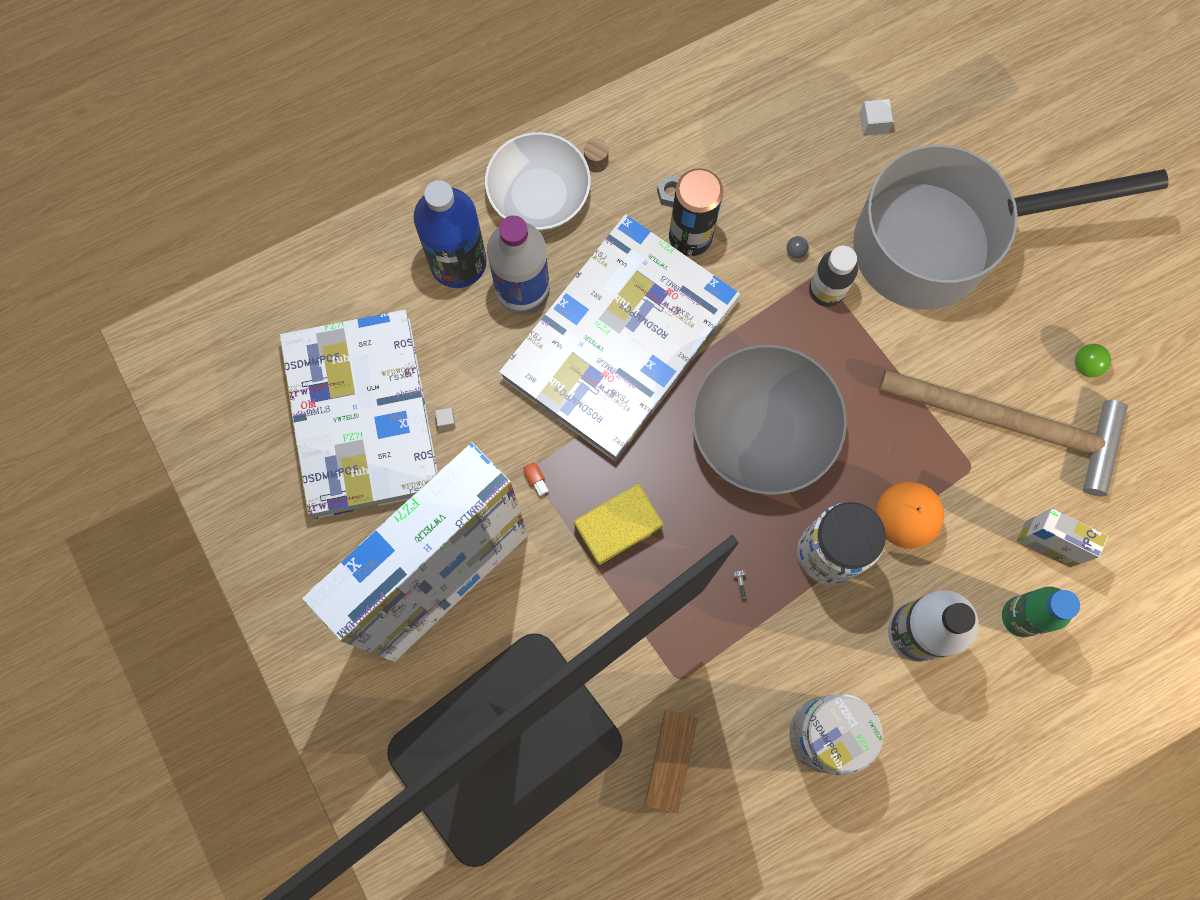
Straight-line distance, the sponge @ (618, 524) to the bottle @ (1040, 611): 0.46 m.
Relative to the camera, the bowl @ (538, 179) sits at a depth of 1.49 m.
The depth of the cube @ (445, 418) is 1.40 m.
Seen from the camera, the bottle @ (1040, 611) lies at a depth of 1.27 m.
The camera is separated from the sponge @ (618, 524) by 1.36 m.
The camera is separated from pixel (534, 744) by 1.32 m.
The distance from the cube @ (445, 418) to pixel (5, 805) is 1.29 m.
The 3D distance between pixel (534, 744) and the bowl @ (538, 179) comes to 0.67 m.
